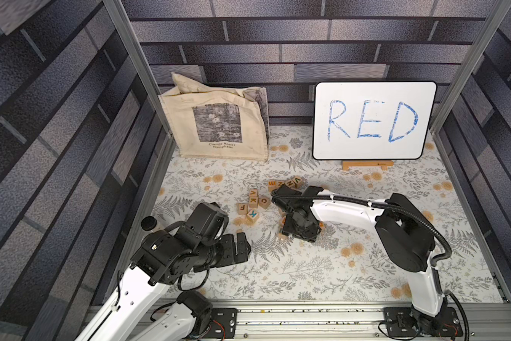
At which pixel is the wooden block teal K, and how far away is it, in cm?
(252, 215), 93.2 cm
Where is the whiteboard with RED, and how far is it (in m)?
(353, 120), 0.983 m
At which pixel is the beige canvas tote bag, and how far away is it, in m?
(224, 123), 1.022 m
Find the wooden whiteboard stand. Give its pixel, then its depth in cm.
(346, 164), 106.8 cm
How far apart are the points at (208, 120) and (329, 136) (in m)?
0.445
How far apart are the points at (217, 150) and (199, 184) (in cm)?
15.3
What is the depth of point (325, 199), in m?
0.641
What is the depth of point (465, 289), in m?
0.812
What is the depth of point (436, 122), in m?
1.229
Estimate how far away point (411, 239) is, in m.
0.514
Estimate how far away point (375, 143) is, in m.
1.020
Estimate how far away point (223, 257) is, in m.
0.616
